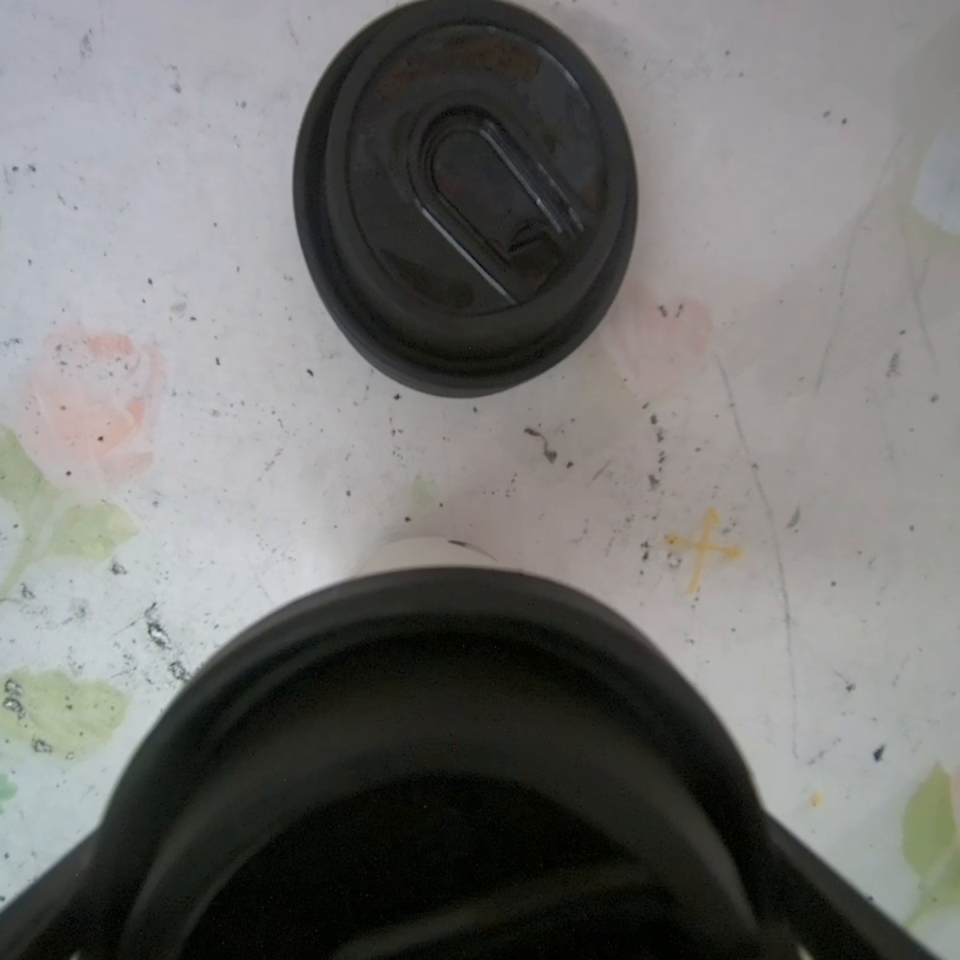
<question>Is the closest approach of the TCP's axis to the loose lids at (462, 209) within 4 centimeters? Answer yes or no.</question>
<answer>no</answer>
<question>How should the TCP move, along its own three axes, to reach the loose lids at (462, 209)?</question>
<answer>0.8 centimeters right; 8.9 centimeters up; 8.2 centimeters forward</answer>
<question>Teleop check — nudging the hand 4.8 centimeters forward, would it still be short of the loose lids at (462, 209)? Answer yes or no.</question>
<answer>yes</answer>
